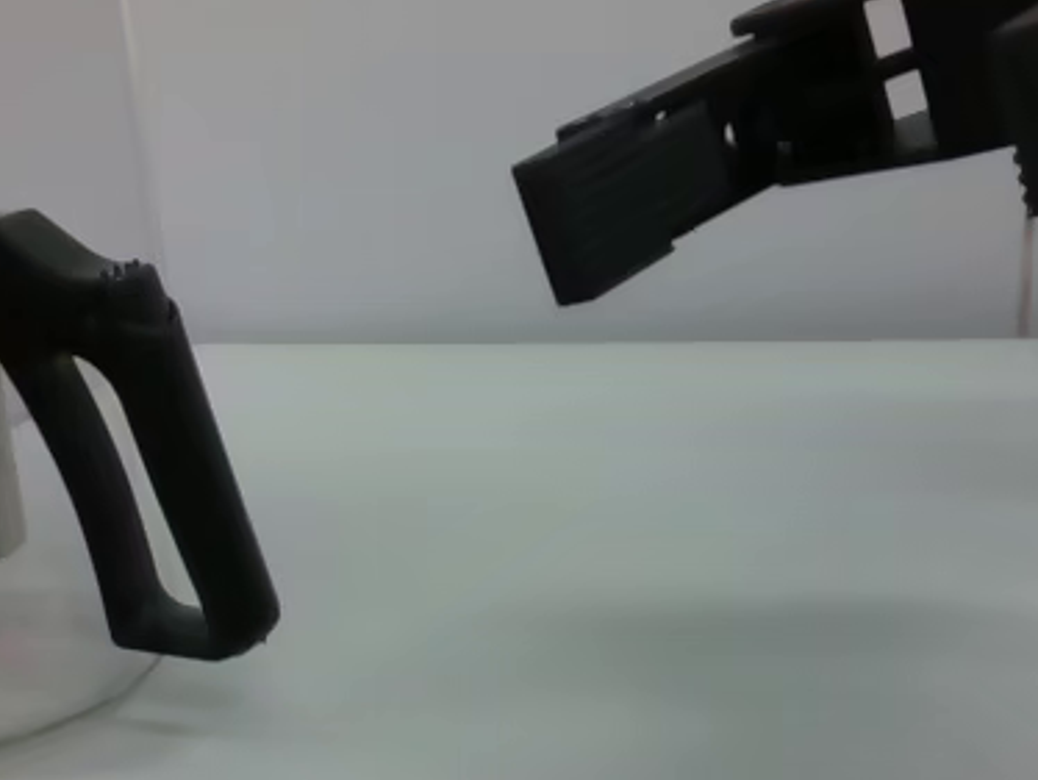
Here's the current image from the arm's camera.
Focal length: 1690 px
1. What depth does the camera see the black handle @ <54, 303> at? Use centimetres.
37.1 centimetres.
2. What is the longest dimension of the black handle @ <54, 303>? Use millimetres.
110 millimetres.
